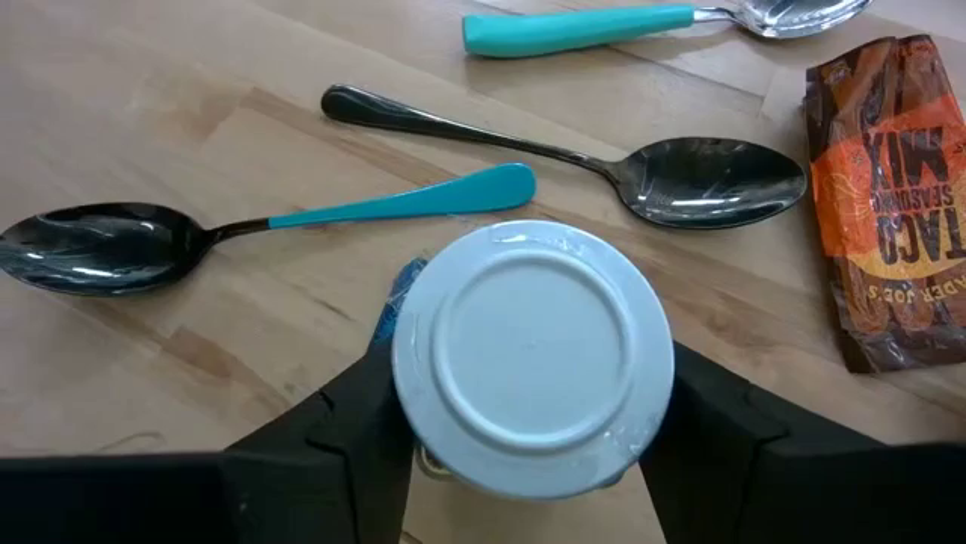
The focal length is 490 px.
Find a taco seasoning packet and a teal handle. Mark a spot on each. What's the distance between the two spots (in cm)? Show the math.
Taco seasoning packet: at (883, 118), depth ~ 18.7 cm
Teal handle: at (507, 37), depth ~ 22.6 cm
Gap in the image plane ~ 15.0 cm
Depth gap = 22.6 - 18.7 = 3.9 cm
Straight-line distance = sqrt(gap in the image plane**2 + depth gap**2) = sqrt(15.0**2 + 3.9**2) = 15.5 cm
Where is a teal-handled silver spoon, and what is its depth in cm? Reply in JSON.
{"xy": [118, 248], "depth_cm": 18.4}
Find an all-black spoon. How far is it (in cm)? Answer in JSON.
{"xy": [692, 182], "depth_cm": 18.5}
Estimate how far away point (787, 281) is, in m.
0.192
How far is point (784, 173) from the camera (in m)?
0.183
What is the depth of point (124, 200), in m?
0.214
